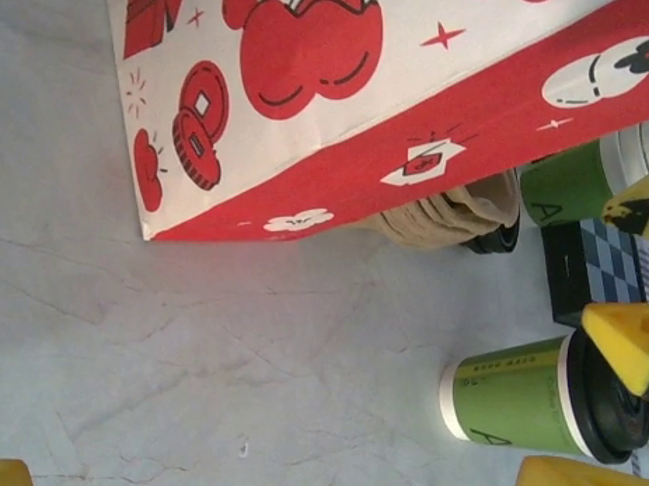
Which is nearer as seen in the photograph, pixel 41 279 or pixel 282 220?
pixel 41 279

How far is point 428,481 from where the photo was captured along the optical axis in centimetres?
39.2

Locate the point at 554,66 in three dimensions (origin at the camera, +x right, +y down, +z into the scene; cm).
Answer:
(6.3, -4.9, 16.2)

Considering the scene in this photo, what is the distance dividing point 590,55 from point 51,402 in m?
0.23

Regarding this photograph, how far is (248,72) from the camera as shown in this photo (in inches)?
8.27

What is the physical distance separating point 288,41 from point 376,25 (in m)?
0.04

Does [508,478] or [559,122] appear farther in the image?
[508,478]

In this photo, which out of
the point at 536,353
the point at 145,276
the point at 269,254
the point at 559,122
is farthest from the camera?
the point at 536,353

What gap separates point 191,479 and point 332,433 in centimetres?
10.5

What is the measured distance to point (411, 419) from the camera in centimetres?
39.6

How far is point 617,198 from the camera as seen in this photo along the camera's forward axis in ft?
0.95

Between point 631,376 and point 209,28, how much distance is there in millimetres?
227

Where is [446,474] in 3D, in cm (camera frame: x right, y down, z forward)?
(9.1, 17.3, 40.9)

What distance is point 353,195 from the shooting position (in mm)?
253

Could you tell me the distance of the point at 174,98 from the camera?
0.802 feet

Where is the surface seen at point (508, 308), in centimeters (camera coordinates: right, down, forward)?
(17.5, 6.4, 54.4)

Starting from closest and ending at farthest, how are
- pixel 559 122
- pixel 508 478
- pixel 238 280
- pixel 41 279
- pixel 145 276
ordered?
pixel 559 122
pixel 41 279
pixel 145 276
pixel 238 280
pixel 508 478

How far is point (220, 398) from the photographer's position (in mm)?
283

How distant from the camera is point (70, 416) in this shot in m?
0.23

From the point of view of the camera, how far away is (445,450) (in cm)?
41.5

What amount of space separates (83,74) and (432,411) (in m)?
0.33

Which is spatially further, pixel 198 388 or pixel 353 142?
pixel 198 388

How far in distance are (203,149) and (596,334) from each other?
0.620ft
